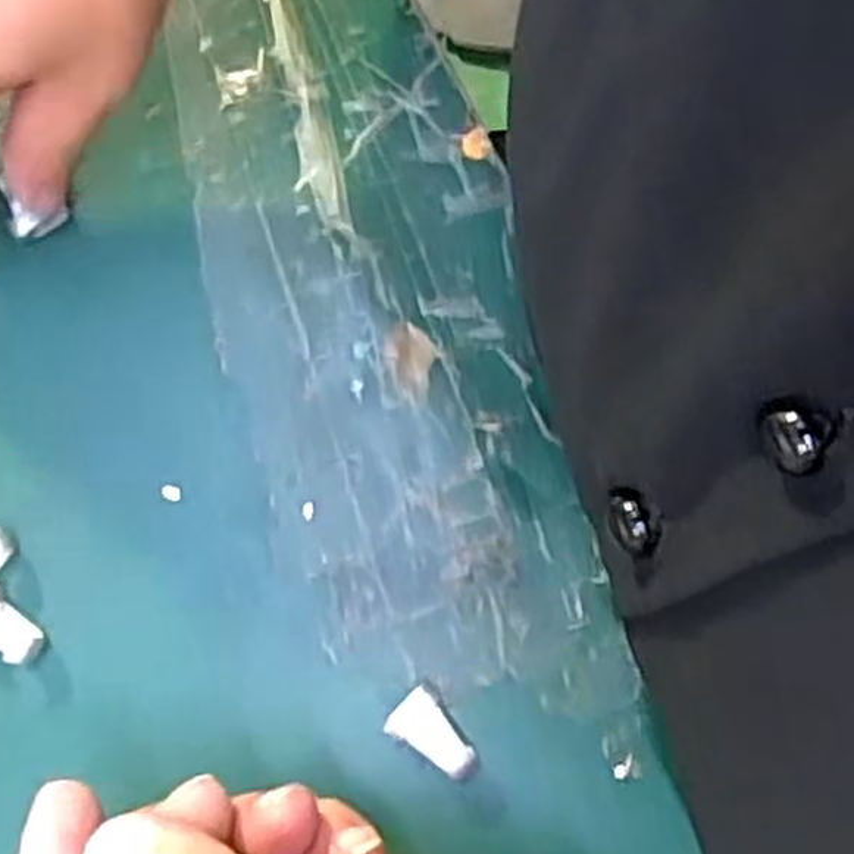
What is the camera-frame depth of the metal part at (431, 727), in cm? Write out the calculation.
Edges: (396, 704), (476, 769)
True span parallel to the image plane ≈ 2.5 cm
Apparent span = √((476 − 396)² + (769 − 704)²) = 103 px
Focal length ≈ 1090 px
Depth = focal length × true span / apparent span = 1090 × 2.5 / 103 = 26.5 cm
